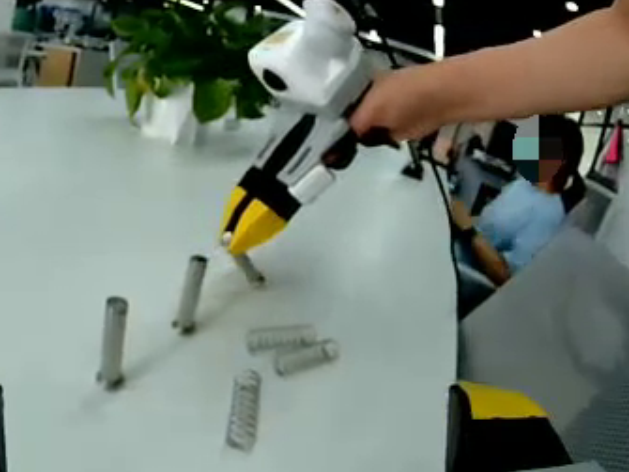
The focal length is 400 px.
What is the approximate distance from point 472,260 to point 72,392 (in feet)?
3.607

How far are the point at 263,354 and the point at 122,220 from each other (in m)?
0.214

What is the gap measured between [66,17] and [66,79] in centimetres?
215.0

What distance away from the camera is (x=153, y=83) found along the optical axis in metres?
0.666

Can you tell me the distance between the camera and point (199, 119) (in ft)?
2.205

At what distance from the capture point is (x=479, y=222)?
1272 millimetres

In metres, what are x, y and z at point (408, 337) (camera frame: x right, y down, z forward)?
(0.091, 0.094, 0.360)

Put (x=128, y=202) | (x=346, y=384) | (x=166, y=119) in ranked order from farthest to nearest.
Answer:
(x=166, y=119) → (x=128, y=202) → (x=346, y=384)

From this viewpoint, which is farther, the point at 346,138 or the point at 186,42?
the point at 186,42

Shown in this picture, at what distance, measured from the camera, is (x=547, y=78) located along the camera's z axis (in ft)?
0.878

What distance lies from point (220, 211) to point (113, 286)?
8.84 inches

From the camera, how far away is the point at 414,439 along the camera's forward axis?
0.240 meters

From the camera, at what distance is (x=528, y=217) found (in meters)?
1.115

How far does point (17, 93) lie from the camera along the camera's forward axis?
790mm

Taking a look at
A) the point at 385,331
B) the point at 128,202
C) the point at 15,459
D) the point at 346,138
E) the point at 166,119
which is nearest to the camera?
the point at 15,459

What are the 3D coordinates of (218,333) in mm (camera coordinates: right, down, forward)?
(-67, 71, 275)

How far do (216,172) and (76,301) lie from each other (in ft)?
1.381

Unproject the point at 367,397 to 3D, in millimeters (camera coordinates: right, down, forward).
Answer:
(42, 113, 265)

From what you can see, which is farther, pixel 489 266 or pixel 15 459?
pixel 489 266

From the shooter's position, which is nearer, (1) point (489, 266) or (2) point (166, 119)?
(2) point (166, 119)

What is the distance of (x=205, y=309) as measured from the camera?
0.968 ft

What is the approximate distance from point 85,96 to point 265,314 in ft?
3.296

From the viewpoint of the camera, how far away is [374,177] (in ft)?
3.332
